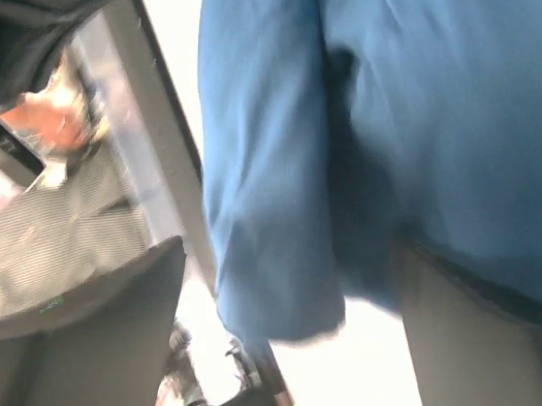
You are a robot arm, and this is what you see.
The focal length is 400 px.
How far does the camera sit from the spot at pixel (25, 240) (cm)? 106 centimeters
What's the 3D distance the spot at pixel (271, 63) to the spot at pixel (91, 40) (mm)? 595 millimeters
